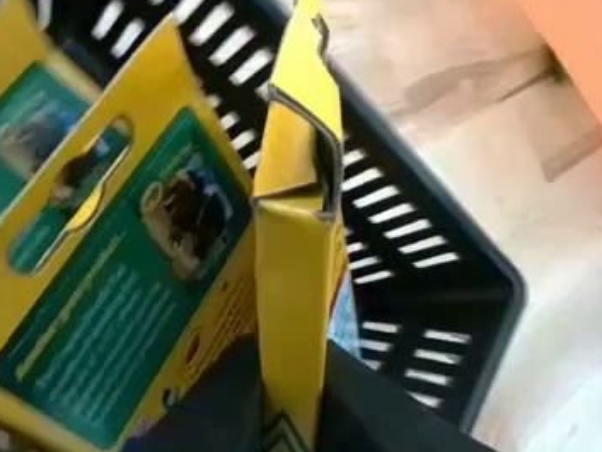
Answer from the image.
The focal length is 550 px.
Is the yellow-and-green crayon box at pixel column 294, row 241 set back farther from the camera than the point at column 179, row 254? No
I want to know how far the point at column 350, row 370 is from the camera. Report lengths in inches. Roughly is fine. 3 in
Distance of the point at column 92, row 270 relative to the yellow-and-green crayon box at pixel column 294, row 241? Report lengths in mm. 54 mm
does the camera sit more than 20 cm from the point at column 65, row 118 No
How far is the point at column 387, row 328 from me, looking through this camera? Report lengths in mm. 165 mm
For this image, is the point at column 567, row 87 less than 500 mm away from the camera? Yes
